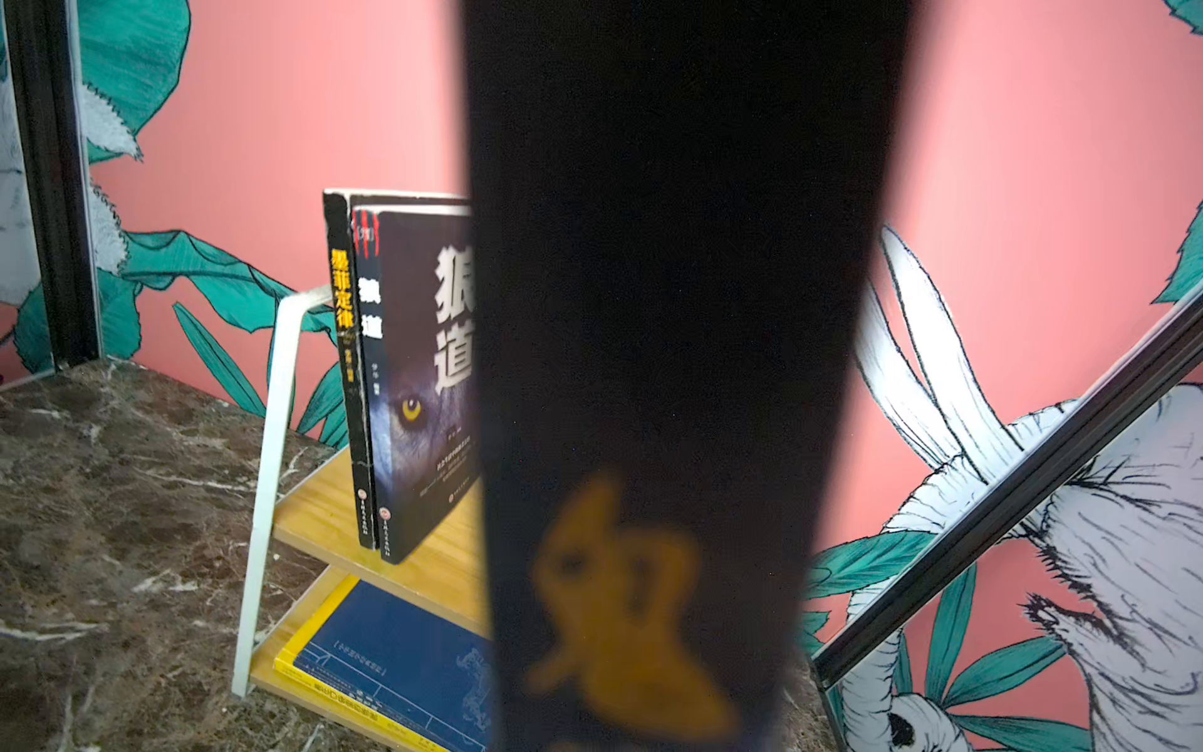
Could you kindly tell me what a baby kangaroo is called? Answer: A baby kangaroo is called a joey.
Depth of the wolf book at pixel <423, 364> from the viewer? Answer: 27 cm or so.
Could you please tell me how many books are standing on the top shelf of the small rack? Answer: Two books are standing on the top shelf.
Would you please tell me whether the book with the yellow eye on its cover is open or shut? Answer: It is shut.
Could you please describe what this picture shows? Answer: A small wooden rack with white metal legs holds several books on a dark marbled surface, in front of a pink wall with green leaves and white animals drawn on it, while a blurry black object blocks the middle of the view.
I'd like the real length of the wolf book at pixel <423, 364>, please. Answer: Around 21 cm, longest side.
